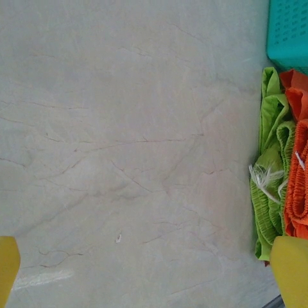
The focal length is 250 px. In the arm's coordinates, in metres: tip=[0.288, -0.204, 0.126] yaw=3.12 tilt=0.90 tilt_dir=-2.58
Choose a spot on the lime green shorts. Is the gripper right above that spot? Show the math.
Lime green shorts: pixel (268, 212)
Where the gripper would land: (27, 207)
Error right in the image ≈ 0.372 m
Error up in the image ≈ -0.063 m
Image right, in the arm's axes = (cos(yaw), sin(yaw)) = (cos(3.12), sin(3.12)) = (-1.000, 0.022)
Image up, in the arm's axes = (-sin(yaw), cos(yaw)) = (-0.022, -1.000)
Move = error right × image right + error up × image up = 0.372 × (-1.000, 0.022) + (-0.063) × (-0.022, -1.000) = (-0.371, 0.071) m
New position = tip + move = (0.288, -0.204) + (-0.371, 0.071) = (-0.083, -0.133) m
Length of the move = √((-0.371)² + 0.071²) = 0.378 m
Lined up (within 0.02 m)? 0.378 ≥ 0.02, so no
